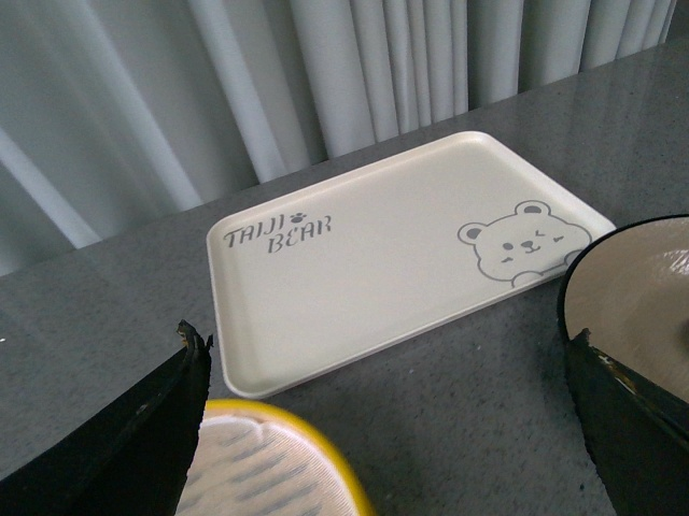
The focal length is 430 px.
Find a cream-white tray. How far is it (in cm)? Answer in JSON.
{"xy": [357, 262], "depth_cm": 45.8}
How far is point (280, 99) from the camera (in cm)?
56.3
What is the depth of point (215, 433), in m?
0.296
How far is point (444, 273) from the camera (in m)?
0.422
